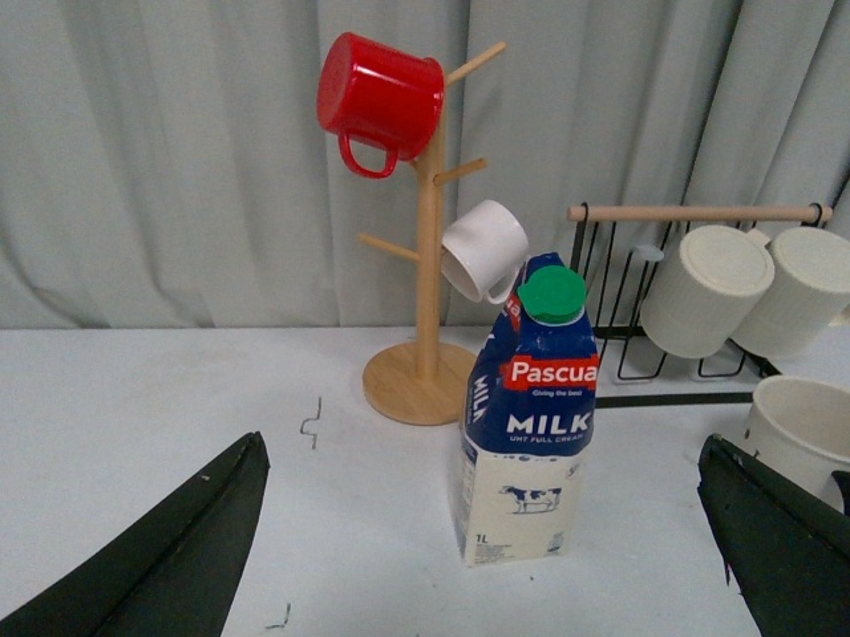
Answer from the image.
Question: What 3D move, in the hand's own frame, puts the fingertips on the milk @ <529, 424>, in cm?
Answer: 4.8 centimeters right; 11.9 centimeters down; 14.4 centimeters forward

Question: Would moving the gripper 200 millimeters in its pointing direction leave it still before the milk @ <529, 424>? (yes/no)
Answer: No

